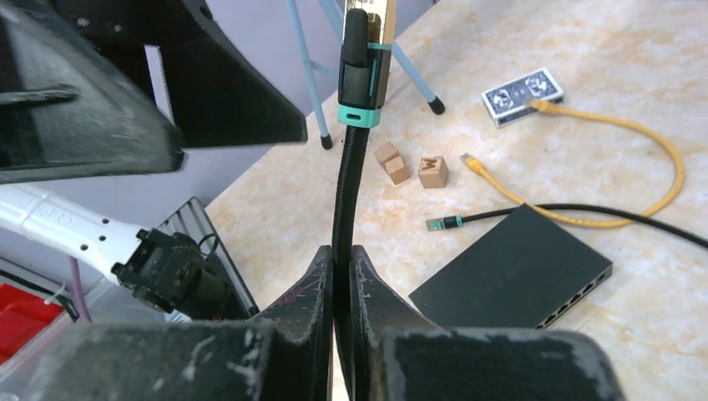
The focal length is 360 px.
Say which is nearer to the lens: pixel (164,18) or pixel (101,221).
The nearer one is pixel (164,18).
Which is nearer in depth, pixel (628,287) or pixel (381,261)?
Looks like pixel (628,287).
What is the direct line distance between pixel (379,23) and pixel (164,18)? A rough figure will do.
Best guess: 124 millimetres.
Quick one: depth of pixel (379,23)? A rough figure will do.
Estimated at 92 millimetres.
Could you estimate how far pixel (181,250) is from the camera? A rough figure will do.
Depth: 438 millimetres.
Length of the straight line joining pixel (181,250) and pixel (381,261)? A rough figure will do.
My estimate is 245 millimetres.
